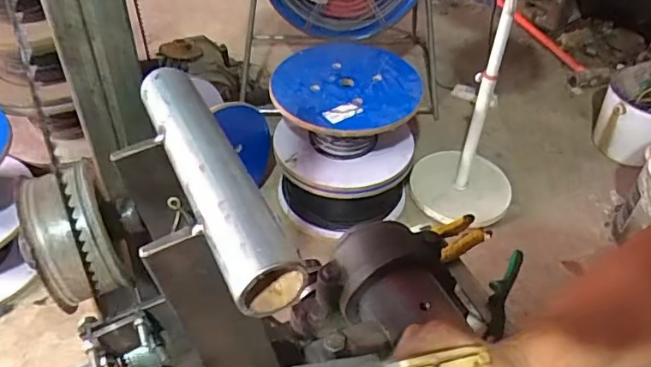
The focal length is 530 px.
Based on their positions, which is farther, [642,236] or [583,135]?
[583,135]

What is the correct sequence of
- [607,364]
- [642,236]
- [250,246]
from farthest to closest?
[642,236] > [607,364] > [250,246]

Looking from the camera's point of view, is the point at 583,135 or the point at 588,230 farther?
the point at 583,135

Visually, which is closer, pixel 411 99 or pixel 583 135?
pixel 411 99

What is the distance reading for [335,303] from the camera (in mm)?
573

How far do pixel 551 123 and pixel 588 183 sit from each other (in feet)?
1.412

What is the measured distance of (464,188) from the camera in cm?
165.2

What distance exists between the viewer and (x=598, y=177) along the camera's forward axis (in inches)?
70.78

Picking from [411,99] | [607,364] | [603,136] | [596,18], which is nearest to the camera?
[607,364]

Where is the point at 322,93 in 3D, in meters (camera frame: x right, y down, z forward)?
(-0.008, -0.242, 1.418)

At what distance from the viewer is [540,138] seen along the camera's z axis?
2.019 metres

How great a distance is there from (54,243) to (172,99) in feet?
0.342

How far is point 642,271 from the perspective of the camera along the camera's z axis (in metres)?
0.405

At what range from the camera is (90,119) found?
1.196 feet

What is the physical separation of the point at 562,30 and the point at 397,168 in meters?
1.433

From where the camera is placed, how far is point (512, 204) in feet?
5.467

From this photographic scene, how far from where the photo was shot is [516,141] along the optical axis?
76.97 inches

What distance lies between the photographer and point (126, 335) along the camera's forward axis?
32.9 centimetres

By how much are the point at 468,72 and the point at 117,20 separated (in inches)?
78.04

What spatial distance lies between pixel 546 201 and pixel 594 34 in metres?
1.106

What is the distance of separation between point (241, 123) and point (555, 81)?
1472 mm

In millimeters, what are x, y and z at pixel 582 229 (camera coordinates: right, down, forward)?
(802, 143, 1658)

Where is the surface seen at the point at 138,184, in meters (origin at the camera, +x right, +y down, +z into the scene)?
(-0.112, 0.001, 0.317)
